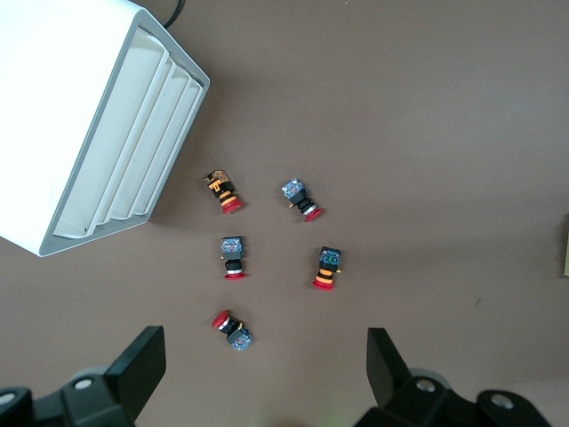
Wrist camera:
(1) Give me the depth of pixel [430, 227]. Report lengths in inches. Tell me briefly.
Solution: Looking through the camera, pixel [430, 227] is about 25.4 inches away.
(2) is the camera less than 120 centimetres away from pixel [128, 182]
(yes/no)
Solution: Yes.
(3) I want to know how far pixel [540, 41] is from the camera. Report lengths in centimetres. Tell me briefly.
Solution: Pixel [540, 41] appears at a camera distance of 60.1 centimetres.
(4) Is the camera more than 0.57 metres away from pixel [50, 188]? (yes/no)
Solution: No.
